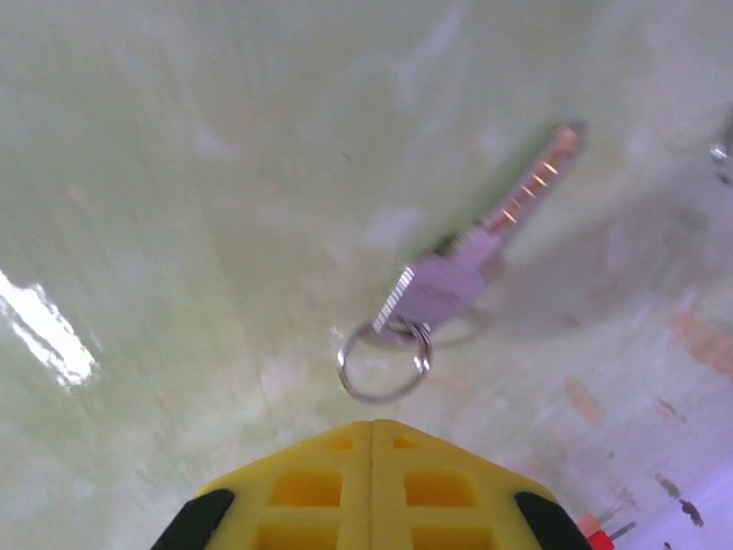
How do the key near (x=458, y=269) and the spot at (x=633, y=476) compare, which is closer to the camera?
key near (x=458, y=269)

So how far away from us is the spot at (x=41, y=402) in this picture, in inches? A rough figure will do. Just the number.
3

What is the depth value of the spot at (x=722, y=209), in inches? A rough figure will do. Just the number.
5

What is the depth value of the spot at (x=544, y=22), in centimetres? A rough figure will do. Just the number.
7

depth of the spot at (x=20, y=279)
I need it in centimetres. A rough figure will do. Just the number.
6

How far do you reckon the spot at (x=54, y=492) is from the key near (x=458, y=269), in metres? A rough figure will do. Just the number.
0.09

